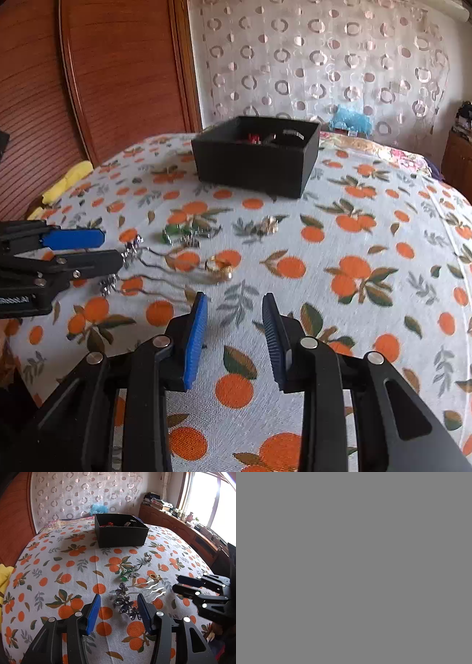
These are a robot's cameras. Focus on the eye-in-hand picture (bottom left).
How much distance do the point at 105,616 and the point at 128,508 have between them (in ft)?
7.430

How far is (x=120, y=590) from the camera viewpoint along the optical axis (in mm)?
139

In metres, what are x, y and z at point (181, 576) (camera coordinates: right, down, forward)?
(0.127, 0.016, 0.158)

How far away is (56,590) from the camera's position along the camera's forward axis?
13.5 centimetres

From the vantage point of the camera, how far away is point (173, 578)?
0.619 feet

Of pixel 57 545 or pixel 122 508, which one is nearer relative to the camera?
pixel 57 545

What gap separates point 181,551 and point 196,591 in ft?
0.789

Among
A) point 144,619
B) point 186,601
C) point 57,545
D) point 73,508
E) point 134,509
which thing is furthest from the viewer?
point 134,509

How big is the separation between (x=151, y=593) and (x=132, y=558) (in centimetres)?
9.4

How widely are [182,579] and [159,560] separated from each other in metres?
0.085

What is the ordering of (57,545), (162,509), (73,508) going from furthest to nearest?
1. (73,508)
2. (162,509)
3. (57,545)

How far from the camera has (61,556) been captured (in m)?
0.193

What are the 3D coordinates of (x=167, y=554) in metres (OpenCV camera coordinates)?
(0.150, -0.041, 0.253)

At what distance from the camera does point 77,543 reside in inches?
9.29

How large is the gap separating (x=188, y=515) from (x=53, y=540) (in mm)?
1816

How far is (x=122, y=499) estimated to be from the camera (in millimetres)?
1667

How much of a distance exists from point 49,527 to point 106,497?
1351 mm

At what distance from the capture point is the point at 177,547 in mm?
308

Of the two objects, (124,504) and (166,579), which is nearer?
(166,579)

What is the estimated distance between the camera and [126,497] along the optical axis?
1.646 metres

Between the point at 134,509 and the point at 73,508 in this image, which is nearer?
the point at 73,508

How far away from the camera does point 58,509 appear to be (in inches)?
53.92

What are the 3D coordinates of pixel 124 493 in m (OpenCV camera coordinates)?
(0.125, -1.609, 1.579)
